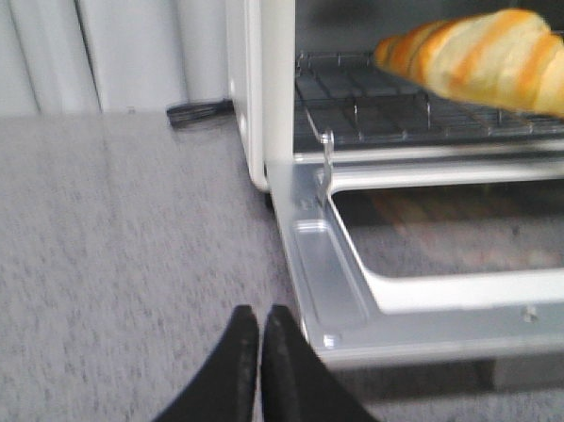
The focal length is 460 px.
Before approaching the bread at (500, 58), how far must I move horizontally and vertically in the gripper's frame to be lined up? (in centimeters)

Move 13.0 centimeters to the right and 5.8 centimeters up.

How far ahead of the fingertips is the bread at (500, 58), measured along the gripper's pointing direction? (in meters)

About 0.165 meters.

